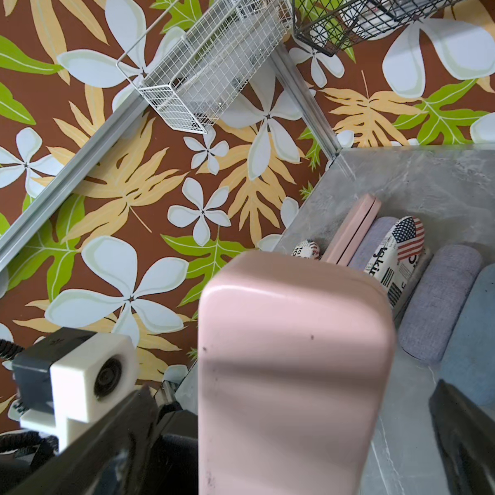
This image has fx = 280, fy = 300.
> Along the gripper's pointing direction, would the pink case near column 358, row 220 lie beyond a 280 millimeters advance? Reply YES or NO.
YES.
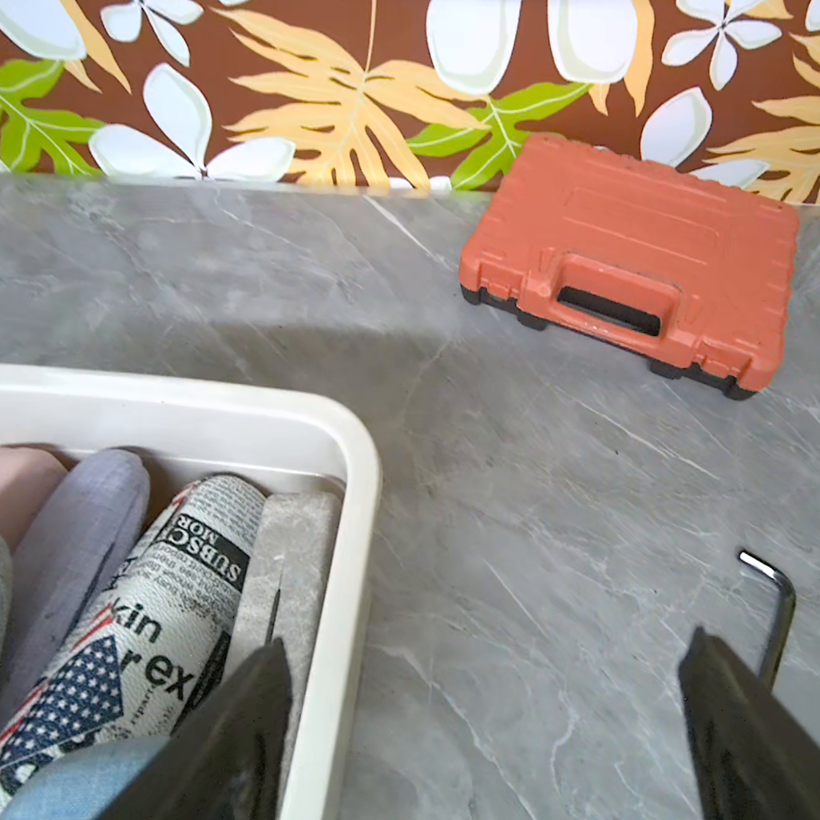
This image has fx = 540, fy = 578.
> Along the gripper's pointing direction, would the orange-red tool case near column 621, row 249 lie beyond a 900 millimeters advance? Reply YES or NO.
NO.
